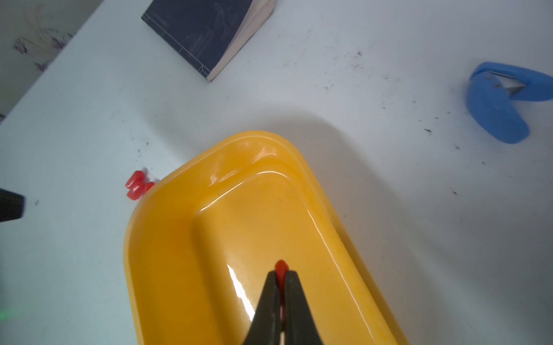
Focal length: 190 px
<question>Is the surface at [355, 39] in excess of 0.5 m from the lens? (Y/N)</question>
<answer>N</answer>
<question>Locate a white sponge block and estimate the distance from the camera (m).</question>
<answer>Not in this picture</answer>
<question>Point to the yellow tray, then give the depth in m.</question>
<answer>[155, 253], 0.178 m</answer>
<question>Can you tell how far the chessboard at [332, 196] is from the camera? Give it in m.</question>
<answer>Not in the image</answer>
